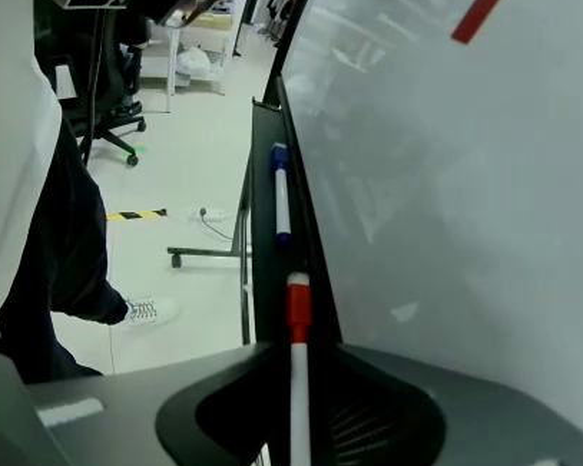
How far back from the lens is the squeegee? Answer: The camera can't see the squeegee from here.
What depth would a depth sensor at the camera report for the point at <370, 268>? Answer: Around 9.7cm.
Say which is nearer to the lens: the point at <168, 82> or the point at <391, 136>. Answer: The point at <391, 136>.
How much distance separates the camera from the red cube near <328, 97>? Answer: I can't spot any red cube.
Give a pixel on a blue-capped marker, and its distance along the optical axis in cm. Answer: <278, 198>, 17.0cm
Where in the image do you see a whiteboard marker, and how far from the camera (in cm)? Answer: <300, 419>, 9.4cm
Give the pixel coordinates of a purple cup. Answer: I can't tell, because I don't see any purple cup.
